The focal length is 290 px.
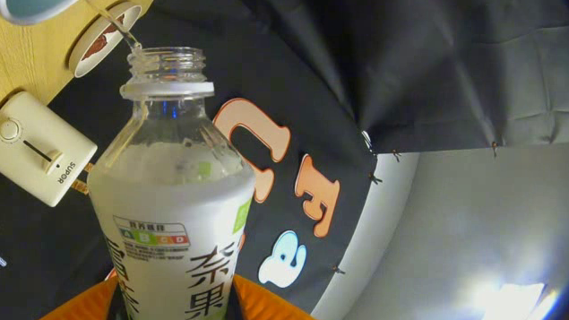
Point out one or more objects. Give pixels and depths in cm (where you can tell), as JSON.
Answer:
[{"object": "bottle", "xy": [170, 231], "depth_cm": 7.5}, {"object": "round coaster", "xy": [102, 38]}]

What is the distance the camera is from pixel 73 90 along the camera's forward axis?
0.537m

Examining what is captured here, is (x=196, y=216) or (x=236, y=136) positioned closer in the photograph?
(x=196, y=216)

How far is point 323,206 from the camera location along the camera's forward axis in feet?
4.015

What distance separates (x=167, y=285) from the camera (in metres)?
0.085

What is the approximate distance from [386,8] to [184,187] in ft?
3.342

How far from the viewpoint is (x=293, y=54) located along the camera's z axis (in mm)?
1131

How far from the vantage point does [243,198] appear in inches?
3.40

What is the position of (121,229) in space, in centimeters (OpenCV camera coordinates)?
(-4.7, 2.5, 7.5)

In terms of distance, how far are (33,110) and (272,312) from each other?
1.269 ft

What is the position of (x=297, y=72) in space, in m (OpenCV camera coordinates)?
(0.069, -0.397, 1.145)

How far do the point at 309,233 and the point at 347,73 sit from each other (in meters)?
0.742

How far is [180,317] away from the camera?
0.094 m

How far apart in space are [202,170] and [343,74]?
3.957 feet

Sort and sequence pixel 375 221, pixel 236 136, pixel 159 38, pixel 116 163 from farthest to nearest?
pixel 375 221 > pixel 236 136 > pixel 159 38 > pixel 116 163

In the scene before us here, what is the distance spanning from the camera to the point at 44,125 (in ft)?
0.936

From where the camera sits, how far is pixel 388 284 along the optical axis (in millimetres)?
1983

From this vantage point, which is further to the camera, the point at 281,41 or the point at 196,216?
the point at 281,41
